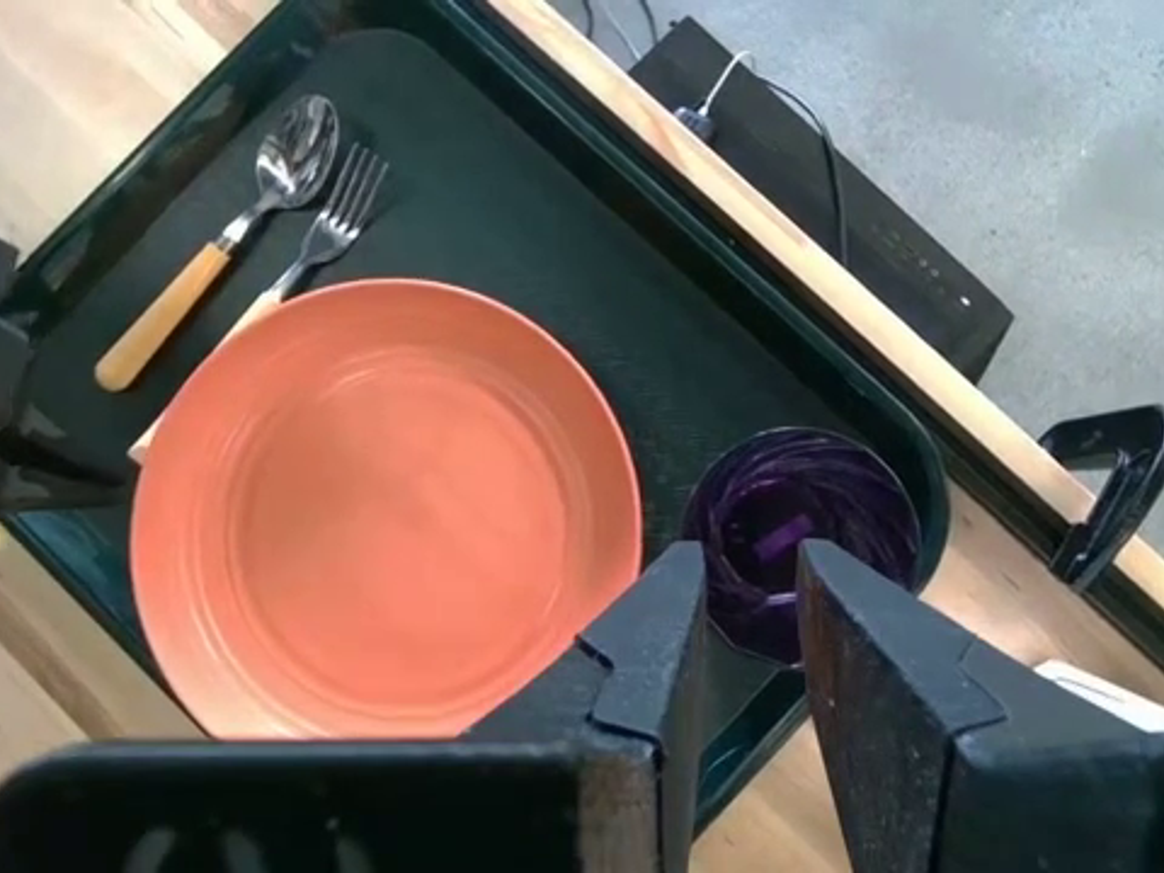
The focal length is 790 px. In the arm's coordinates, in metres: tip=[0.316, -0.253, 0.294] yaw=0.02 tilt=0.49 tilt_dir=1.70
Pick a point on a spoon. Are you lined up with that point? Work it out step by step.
Spoon: at (212, 267)
Going straight down, the gripper lands at: (739, 547)
Error right in the picture ≈ -0.279 m
Error up in the picture ≈ 0.148 m
Picture right, in the arm's axes = (cos(yaw), sin(yaw)) = (cos(0.02), sin(0.02)) = (1.000, 0.020)
Picture up, in the arm's axes = (-sin(yaw), cos(yaw)) = (-0.020, 1.000)
Move = error right × picture right + error up × picture up = -0.279 × (1.000, 0.020) + 0.148 × (-0.020, 1.000) = (-0.282, 0.142) m
New position = tip + move = (0.316, -0.253) + (-0.282, 0.142) = (0.034, -0.111) m
Distance to move = √((-0.282)² + 0.142²) = 0.316 m
Lined up (within 0.02 m)? 0.316 ≥ 0.02, so no
